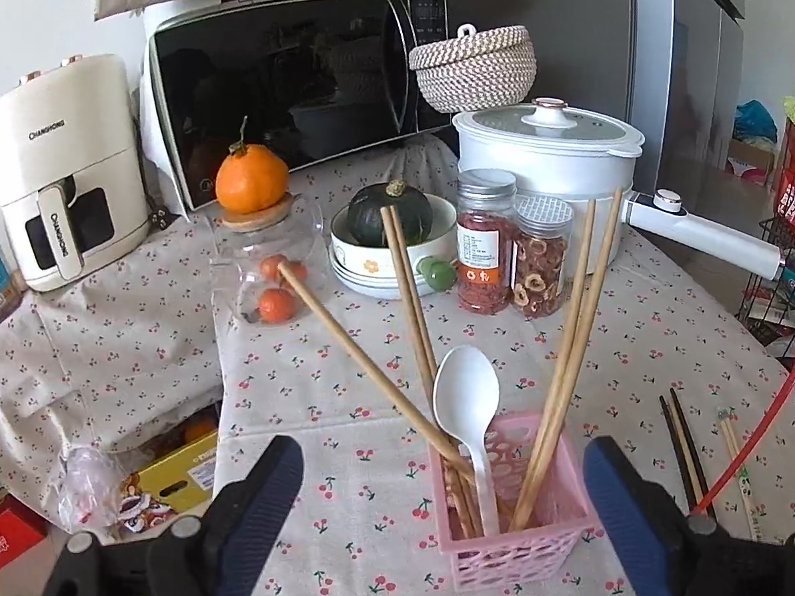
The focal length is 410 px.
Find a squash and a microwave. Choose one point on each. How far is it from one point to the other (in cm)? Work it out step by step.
Squash: at (413, 207), depth: about 44.6 cm
Microwave: at (320, 78), depth: about 46.5 cm
Gap in the image plane: about 24.6 cm
Depth gap = 46.5 - 44.6 = 1.9 cm
Total distance = sqrt(gap in the image plane^2 + depth gap^2) = sqrt(24.6^2 + 1.9^2) = 24.7 cm
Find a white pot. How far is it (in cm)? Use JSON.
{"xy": [557, 150], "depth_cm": 36.6}
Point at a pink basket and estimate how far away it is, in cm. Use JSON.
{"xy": [483, 562], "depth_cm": 19.5}
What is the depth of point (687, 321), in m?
0.43
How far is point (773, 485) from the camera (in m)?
0.25
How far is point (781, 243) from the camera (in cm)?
41.1
